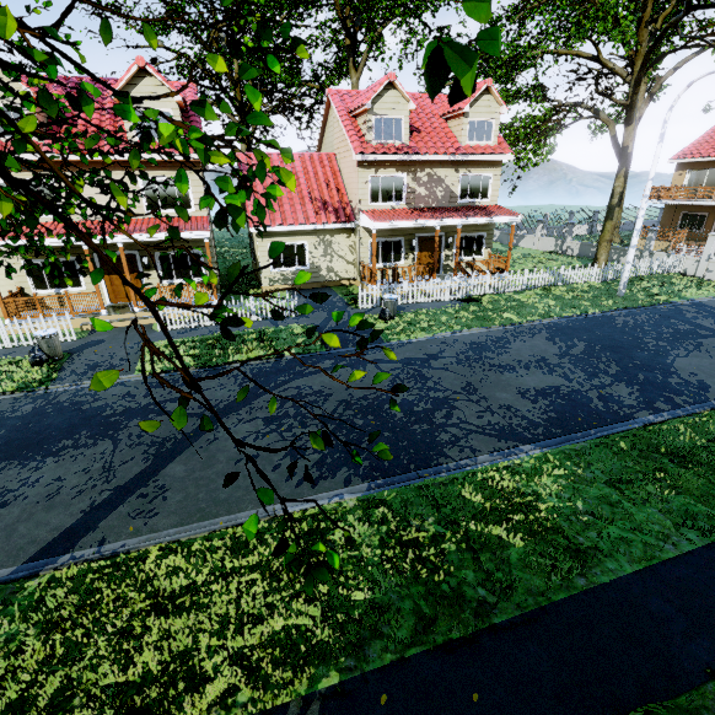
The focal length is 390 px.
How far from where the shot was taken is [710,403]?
9.98 metres

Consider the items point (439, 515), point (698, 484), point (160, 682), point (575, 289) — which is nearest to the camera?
point (160, 682)

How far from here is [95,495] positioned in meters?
7.14

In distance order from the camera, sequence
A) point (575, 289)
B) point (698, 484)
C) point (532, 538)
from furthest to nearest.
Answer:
point (575, 289) > point (698, 484) > point (532, 538)

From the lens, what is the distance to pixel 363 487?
24.0 feet

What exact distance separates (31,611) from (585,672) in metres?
6.85

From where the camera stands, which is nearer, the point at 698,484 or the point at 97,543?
the point at 97,543

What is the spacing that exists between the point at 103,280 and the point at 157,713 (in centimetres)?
1744

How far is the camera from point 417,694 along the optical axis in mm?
4129

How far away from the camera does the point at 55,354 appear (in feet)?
41.9

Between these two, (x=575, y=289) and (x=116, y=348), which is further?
(x=575, y=289)

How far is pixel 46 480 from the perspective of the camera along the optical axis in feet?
24.7

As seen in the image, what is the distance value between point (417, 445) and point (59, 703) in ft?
21.4

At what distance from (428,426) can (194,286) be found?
7.08 meters

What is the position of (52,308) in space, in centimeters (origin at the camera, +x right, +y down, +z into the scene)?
(-1325, -209, 1689)

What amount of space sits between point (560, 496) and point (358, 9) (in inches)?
1199

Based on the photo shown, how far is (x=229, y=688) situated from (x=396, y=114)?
20.9 meters

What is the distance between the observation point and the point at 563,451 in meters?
8.22

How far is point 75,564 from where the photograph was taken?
18.9 feet

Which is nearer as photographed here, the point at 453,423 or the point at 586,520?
the point at 586,520

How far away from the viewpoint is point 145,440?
8.74 metres

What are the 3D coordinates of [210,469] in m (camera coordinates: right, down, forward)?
(-2.95, 2.26, 7.78)

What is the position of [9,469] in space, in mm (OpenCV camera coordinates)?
(-7091, 2292, 7836)
